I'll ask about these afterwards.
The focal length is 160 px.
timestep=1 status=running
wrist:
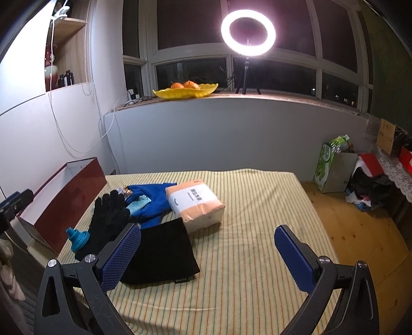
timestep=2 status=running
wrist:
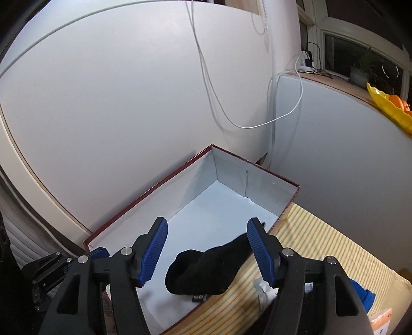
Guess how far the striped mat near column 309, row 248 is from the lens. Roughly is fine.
Approximately 0.23 m.
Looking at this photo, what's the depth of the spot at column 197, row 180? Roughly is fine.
Approximately 0.33 m.
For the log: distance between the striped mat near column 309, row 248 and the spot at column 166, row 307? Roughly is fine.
Approximately 0.27 m.
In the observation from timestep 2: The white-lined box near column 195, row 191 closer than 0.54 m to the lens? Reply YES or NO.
YES.
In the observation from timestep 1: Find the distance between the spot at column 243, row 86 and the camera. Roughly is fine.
Approximately 0.64 m.
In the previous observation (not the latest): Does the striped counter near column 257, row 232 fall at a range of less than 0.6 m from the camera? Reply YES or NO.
YES.
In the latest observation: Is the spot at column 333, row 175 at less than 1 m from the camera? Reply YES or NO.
YES.
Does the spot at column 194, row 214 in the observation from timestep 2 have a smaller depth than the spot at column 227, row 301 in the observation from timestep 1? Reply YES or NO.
NO.
